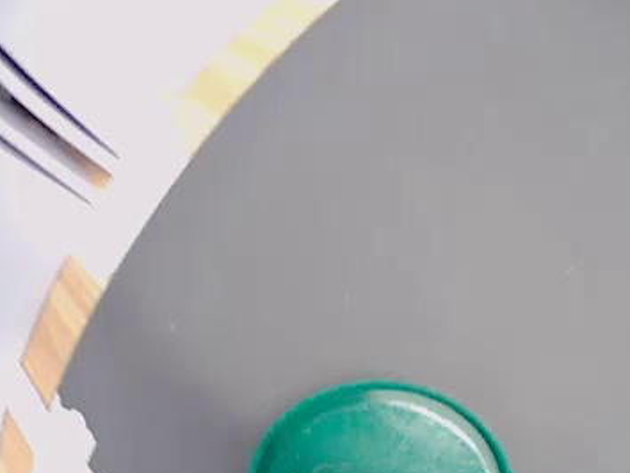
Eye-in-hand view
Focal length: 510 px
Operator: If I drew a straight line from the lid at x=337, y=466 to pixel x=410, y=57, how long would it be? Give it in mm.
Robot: 149 mm.
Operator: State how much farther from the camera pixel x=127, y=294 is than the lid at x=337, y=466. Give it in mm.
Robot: 34 mm.
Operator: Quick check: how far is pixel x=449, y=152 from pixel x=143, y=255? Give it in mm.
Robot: 118 mm.
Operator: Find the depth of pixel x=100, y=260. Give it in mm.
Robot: 185 mm.
